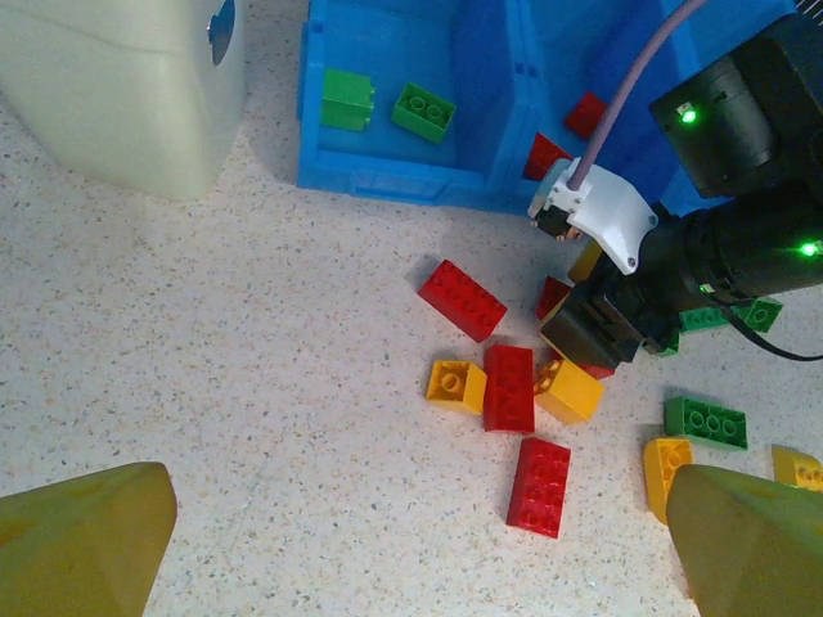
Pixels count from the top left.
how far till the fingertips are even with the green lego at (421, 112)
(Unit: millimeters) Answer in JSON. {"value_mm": 396}
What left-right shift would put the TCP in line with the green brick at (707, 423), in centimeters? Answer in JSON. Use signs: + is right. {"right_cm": 23.7}
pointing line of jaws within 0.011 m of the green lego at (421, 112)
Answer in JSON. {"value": false}
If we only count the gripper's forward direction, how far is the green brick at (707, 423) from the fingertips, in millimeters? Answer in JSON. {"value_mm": 257}
